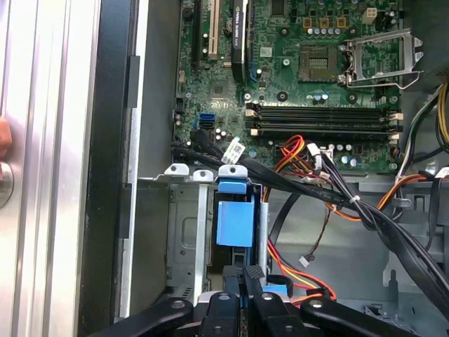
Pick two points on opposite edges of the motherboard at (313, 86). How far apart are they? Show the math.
True span ≈ 24.0 cm
Opposite edges: (177, 86), (397, 86)
Span in the image = 397 - 177 = 220 px
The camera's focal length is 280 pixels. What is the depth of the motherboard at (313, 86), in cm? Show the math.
Distance from the camera = focal length · true span / span in the image = 280 · 24.0 / 220 = 30.5 cm
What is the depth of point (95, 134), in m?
0.158
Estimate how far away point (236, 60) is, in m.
0.247
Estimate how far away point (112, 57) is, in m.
0.160
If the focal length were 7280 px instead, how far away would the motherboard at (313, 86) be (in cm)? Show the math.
Distance from the camera = focal length · true span / span in the image = 7280 · 24.0 / 220 = 794.2 cm
